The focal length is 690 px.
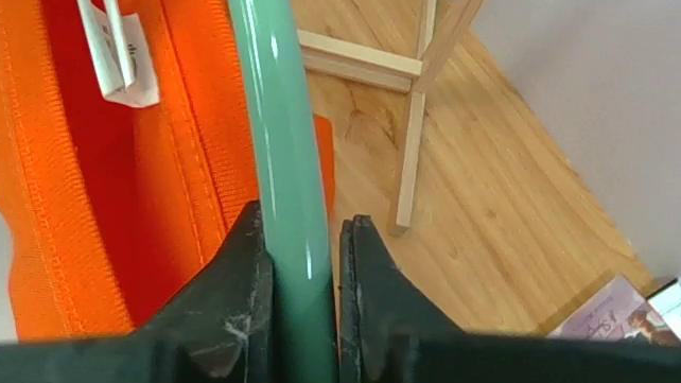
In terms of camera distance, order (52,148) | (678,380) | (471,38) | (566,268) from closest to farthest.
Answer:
(678,380) < (52,148) < (566,268) < (471,38)

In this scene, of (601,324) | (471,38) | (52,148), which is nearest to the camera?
(52,148)

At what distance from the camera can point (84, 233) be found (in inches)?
5.40

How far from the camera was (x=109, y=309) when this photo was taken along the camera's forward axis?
13.9 centimetres

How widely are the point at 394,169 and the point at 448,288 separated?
10.8 centimetres

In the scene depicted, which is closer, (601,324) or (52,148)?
(52,148)

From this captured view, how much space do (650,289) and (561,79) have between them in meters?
0.19

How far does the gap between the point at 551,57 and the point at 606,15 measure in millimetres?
74

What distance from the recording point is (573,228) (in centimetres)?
60.3

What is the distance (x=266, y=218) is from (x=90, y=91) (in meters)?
0.06

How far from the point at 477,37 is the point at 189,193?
552mm

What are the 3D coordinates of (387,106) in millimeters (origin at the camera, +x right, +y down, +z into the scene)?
(41, -76, 607)

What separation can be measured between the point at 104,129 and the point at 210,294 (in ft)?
0.22

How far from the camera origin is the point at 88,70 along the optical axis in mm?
147

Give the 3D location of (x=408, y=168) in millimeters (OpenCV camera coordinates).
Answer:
(56, -20, 565)

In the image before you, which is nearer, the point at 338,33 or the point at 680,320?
the point at 680,320

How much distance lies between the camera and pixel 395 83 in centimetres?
59.2

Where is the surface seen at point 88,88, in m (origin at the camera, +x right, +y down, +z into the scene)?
(-0.055, -0.023, 0.147)

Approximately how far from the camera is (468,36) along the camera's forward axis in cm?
65.5

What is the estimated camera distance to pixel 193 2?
14.3 cm

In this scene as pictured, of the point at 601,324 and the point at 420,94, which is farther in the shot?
the point at 420,94

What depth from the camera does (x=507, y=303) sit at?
564 millimetres

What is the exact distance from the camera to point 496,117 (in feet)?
2.06
